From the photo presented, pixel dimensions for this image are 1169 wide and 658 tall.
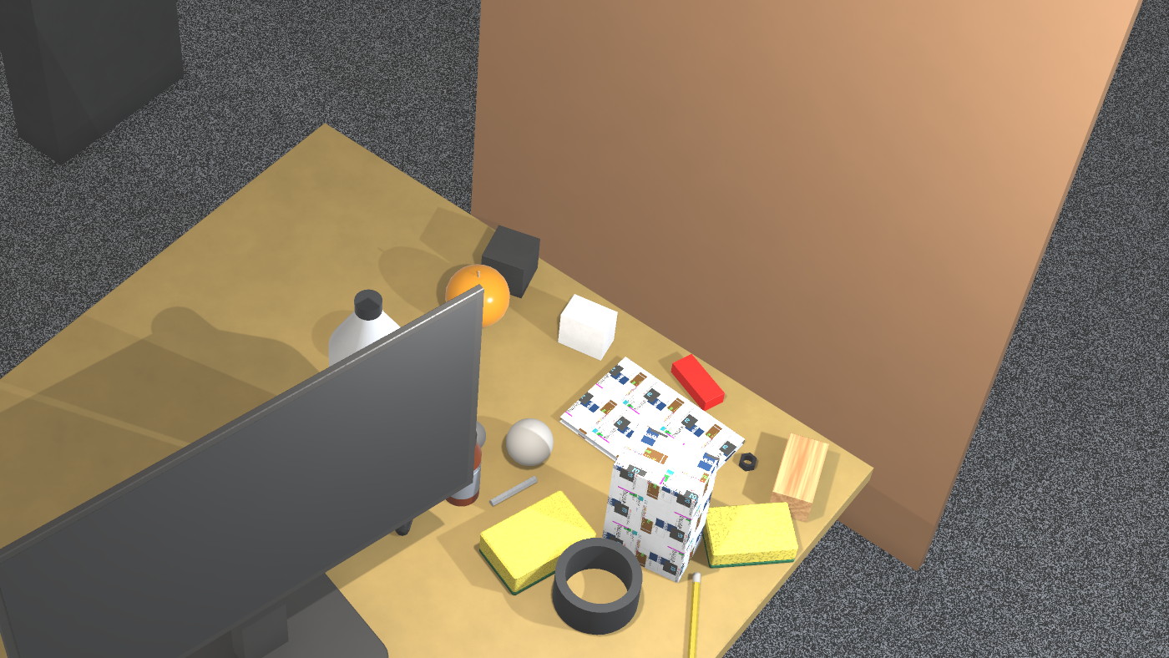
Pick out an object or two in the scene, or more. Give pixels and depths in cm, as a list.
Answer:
- block (799,474): 232.3 cm
- cube (513,258): 248.3 cm

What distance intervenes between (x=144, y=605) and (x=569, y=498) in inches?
23.41

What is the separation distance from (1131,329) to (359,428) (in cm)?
190.5

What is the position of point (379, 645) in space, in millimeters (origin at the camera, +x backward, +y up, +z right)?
(-2173, -349, -226)

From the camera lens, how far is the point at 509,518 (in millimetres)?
2258

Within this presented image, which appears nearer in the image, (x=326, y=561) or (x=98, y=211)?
(x=326, y=561)

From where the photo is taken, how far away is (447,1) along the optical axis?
3.84m

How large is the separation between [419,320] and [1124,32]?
2.924ft

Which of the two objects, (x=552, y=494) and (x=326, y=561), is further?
(x=552, y=494)

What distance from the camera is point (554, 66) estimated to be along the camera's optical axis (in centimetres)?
288.5

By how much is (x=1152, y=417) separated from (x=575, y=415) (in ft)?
4.40

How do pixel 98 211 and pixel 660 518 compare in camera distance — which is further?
pixel 98 211

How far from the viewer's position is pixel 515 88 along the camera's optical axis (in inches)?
117.08

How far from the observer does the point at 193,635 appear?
6.560ft

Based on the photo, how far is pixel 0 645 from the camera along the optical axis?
2.15m

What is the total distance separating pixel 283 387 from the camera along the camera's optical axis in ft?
7.87

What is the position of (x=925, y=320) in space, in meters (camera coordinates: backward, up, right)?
(-2.716, 0.012, 0.471)

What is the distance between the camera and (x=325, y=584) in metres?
2.22
